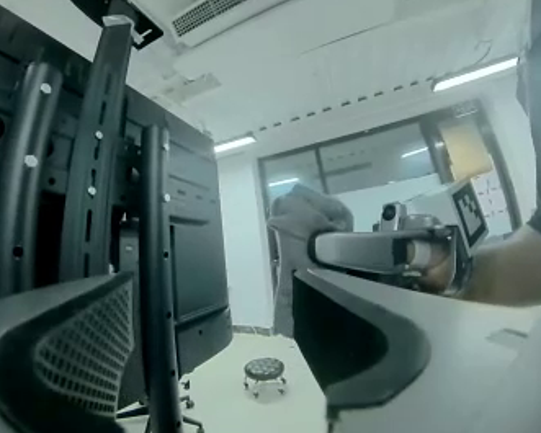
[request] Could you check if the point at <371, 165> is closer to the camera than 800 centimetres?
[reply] yes
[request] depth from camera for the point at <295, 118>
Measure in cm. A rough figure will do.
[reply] The depth is 349 centimetres.
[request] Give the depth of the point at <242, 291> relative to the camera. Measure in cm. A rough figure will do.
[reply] Close to 372 centimetres.
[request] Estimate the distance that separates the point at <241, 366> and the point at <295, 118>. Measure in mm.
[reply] Roughly 3274 millimetres in a straight line.
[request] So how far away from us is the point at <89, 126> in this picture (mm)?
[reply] I'd say 287 millimetres.
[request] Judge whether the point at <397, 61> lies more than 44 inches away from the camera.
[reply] yes
